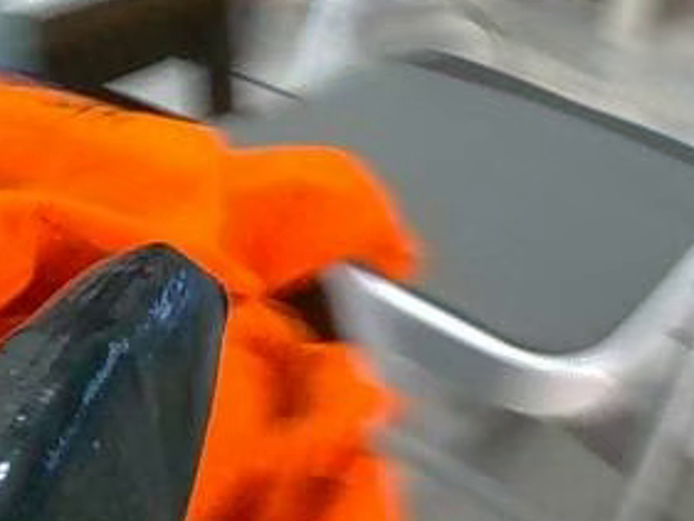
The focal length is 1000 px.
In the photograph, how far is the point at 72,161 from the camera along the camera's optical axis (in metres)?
0.289

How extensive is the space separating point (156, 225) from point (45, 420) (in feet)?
0.723

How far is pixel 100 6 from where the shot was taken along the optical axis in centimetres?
92.5

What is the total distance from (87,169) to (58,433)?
0.750 ft

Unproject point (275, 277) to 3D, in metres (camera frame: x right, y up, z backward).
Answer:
(-0.024, -0.006, -0.350)

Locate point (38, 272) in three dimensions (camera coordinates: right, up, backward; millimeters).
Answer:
(-69, -3, -237)

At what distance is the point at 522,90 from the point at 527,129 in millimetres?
75

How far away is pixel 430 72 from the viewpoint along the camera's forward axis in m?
0.896

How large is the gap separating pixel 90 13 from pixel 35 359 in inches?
34.79

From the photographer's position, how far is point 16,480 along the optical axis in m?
0.066

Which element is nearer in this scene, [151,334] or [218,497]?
[151,334]

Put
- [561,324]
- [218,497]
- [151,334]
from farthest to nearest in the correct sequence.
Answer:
[561,324] > [218,497] > [151,334]

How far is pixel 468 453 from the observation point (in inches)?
41.02

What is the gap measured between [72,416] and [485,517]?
95.2 cm

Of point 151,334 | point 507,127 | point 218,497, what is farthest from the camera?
point 507,127

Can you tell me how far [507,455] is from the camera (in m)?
1.039

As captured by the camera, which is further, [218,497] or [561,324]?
[561,324]

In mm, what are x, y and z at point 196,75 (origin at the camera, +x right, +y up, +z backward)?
(-146, 181, -1011)

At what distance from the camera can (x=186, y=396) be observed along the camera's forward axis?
95 millimetres

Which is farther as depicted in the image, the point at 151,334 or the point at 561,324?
the point at 561,324

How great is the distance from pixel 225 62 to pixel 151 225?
2.523ft

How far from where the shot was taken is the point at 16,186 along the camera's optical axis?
0.278 metres

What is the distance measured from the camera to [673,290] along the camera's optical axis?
2.147 ft
